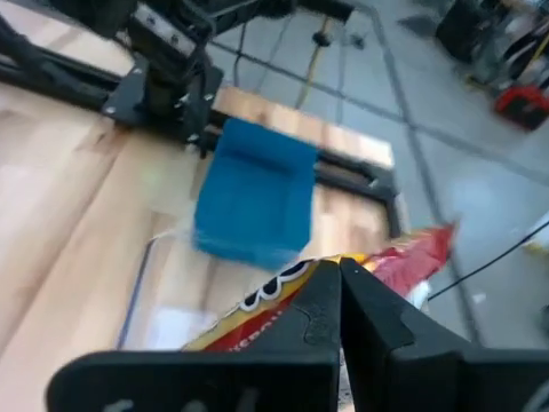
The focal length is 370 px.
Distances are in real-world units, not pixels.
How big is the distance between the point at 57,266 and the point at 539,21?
14.597ft

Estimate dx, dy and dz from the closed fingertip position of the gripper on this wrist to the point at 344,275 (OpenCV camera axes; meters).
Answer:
(-0.003, -0.002, -0.016)

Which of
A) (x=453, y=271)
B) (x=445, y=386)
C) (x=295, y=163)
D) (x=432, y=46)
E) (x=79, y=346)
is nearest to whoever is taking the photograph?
(x=445, y=386)

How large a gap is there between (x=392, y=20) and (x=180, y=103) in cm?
473.9

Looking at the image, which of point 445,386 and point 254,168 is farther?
point 254,168

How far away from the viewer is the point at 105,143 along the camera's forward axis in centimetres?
49.3

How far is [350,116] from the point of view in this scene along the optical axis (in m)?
2.465

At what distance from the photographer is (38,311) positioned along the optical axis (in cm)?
33.7

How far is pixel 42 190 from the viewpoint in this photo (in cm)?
41.8

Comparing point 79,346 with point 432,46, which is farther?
point 432,46

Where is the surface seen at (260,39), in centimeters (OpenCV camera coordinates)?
(-10.1, -124.9, 279.4)

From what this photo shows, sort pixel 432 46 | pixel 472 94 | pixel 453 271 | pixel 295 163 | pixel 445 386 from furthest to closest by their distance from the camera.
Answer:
pixel 432 46
pixel 472 94
pixel 453 271
pixel 295 163
pixel 445 386

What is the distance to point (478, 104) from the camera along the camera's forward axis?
350.5cm

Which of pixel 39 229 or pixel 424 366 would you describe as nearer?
pixel 424 366

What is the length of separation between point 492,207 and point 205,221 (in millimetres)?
2388

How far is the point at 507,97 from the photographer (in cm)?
328.5

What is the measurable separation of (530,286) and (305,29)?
8.871 feet

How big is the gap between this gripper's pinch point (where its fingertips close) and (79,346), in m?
0.306

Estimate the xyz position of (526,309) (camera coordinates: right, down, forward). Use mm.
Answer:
(1270, 522, 1740)

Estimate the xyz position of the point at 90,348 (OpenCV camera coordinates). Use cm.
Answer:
(-15.7, 12.2, 33.0)

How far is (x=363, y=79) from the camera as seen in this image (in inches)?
115.46

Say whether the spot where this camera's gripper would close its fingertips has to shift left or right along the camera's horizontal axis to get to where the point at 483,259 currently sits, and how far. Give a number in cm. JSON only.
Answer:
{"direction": "right", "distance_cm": 111.1}

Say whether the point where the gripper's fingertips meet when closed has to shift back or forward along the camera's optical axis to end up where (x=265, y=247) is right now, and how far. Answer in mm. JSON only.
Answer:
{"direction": "forward", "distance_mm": 293}

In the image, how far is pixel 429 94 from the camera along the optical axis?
3.226m

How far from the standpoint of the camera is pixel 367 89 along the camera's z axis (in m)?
2.835

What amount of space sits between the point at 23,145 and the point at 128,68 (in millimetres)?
221

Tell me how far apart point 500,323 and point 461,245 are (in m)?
0.448
